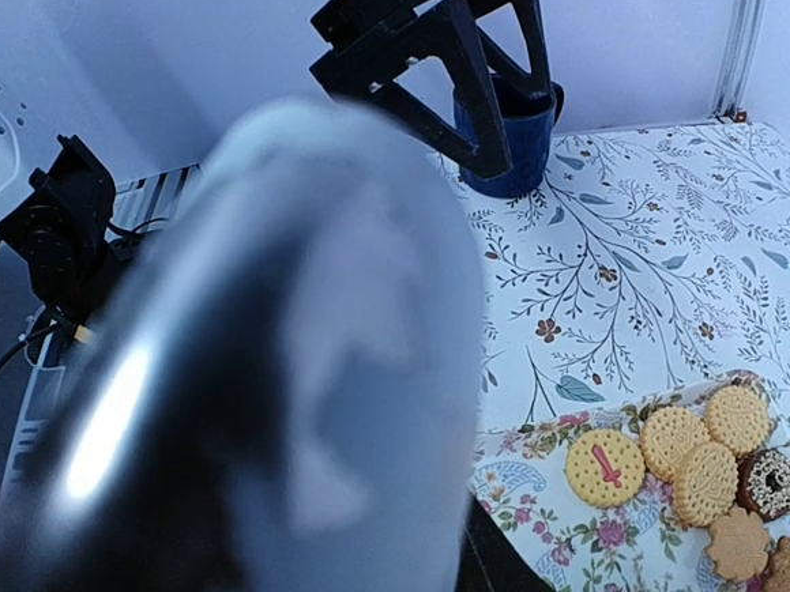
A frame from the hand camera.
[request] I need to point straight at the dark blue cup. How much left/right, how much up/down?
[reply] 0.145 metres to the right; 0.027 metres up
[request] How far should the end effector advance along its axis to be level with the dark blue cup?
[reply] 0.296 metres
